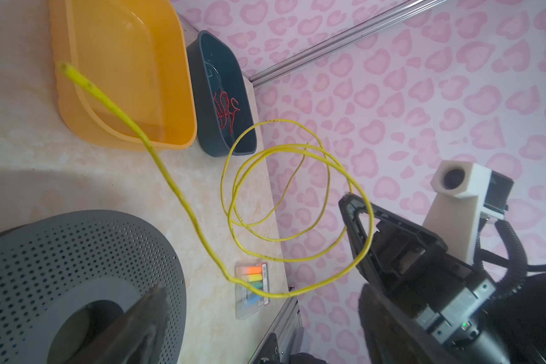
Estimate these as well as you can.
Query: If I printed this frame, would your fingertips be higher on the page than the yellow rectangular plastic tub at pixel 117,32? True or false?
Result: false
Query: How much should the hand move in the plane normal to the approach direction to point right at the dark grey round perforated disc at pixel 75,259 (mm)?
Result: 149 mm to the left, then 47 mm down
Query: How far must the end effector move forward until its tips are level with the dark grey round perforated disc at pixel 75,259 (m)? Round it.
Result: 0.07 m
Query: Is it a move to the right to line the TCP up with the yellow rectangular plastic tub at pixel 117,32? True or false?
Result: false
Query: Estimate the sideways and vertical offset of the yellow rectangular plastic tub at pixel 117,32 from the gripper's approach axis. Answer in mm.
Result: 211 mm to the left, then 124 mm up
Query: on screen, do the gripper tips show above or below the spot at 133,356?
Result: above
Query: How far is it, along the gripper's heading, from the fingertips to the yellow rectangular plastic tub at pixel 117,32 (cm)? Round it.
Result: 31 cm
